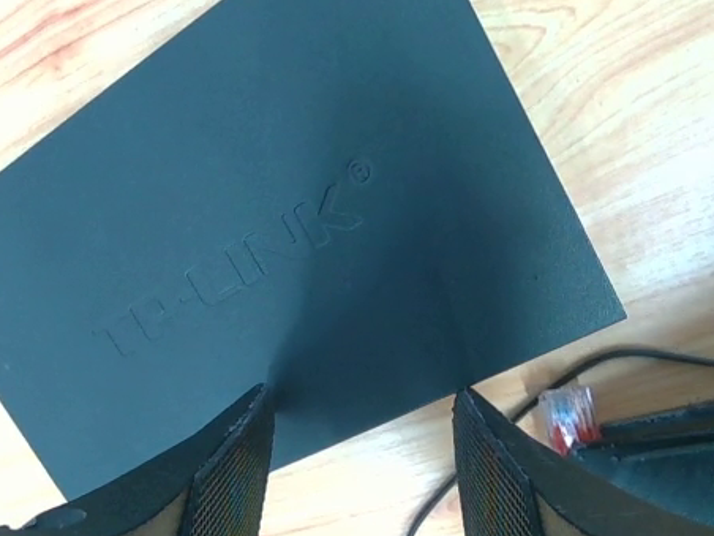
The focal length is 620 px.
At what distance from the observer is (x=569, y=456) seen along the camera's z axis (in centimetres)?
14.8

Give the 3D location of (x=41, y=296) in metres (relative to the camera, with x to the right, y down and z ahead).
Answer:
(-0.082, 0.008, 0.160)

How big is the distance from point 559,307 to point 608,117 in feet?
0.155

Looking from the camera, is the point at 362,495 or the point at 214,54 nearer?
the point at 214,54

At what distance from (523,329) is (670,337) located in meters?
0.045

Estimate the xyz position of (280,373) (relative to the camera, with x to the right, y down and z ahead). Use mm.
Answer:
(-18, 26, 148)

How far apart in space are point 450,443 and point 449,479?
0.012 meters

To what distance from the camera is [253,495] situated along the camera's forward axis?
0.118m

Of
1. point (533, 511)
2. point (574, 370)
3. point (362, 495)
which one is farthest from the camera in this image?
point (362, 495)

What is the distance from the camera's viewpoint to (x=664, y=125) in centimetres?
14.0

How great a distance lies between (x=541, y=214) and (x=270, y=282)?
62 millimetres

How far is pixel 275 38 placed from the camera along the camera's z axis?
0.132 meters

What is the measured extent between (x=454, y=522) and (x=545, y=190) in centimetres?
10.3

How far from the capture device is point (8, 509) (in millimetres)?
216

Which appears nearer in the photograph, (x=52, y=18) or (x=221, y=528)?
(x=221, y=528)

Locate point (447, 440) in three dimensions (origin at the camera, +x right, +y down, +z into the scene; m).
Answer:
(0.025, 0.048, 0.169)

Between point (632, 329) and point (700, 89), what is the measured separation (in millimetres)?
57

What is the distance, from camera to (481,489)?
4.35 inches

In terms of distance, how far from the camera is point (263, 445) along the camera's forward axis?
0.128 meters

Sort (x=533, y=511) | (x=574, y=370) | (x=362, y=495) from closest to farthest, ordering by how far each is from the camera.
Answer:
1. (x=533, y=511)
2. (x=574, y=370)
3. (x=362, y=495)

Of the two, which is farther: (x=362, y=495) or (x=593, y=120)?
(x=362, y=495)

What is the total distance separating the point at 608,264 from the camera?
14.9cm

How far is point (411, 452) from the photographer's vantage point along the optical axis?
17.2cm
